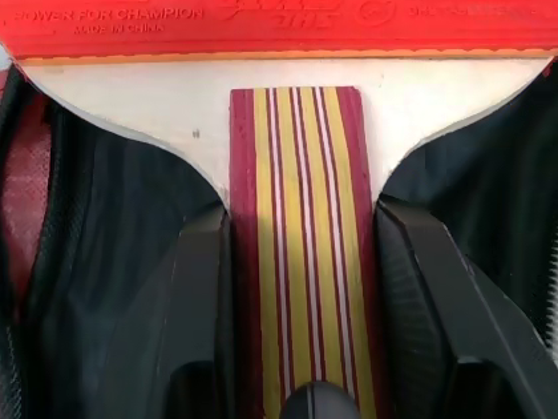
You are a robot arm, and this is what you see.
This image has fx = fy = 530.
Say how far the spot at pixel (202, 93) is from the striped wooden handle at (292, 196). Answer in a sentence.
The striped wooden handle at (292, 196) lies at a distance from the spot at pixel (202, 93) of about 2.9 centimeters.
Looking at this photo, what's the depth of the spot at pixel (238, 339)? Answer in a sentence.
The spot at pixel (238, 339) appears at a camera distance of 7.9 centimeters.
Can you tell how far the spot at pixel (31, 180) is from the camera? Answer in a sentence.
In camera coordinates, the spot at pixel (31, 180) has a depth of 14.6 centimeters.
